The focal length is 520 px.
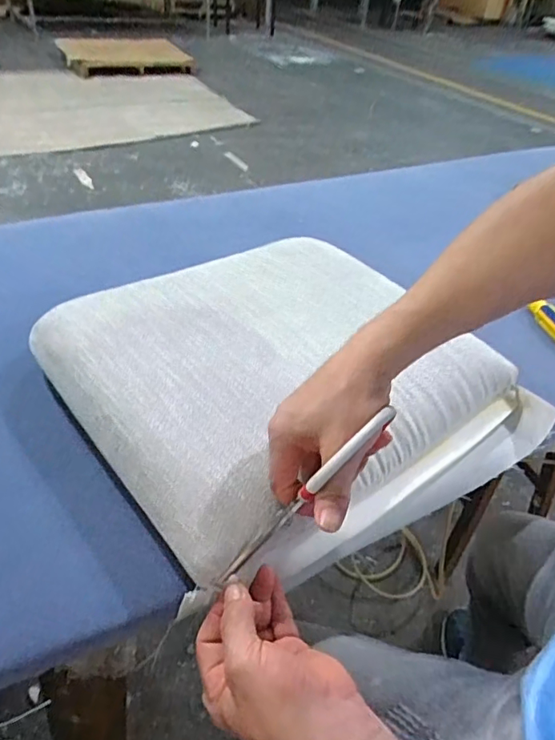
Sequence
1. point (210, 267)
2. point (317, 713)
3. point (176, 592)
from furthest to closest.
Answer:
point (210, 267)
point (176, 592)
point (317, 713)

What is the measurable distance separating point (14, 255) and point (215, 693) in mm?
688

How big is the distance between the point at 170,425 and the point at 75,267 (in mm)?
444

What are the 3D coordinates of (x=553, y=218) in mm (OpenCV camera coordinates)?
(183, -100, 346)

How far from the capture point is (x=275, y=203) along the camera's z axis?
1.058 m

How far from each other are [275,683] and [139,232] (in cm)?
77.0

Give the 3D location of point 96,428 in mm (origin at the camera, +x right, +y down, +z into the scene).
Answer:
(-164, 53, 478)

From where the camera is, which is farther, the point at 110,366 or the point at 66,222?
the point at 66,222

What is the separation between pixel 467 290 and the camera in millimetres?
368

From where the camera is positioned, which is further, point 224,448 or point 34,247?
point 34,247

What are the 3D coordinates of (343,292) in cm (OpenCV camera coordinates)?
(8.3, -9.7, 65.8)

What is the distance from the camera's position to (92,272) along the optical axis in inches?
31.16

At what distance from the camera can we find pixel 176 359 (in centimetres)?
53.3

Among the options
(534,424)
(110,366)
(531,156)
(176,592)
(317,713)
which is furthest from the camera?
(531,156)

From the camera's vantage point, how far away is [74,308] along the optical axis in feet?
1.898

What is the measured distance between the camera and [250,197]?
1.052 metres

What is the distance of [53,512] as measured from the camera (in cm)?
46.4

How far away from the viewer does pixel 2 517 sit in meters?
0.458

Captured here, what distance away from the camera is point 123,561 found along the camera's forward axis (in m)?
0.432

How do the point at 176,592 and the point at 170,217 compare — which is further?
the point at 170,217

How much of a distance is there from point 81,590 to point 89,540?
4.3 centimetres

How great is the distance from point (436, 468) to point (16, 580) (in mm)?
391

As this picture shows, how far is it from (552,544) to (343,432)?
42.7 cm
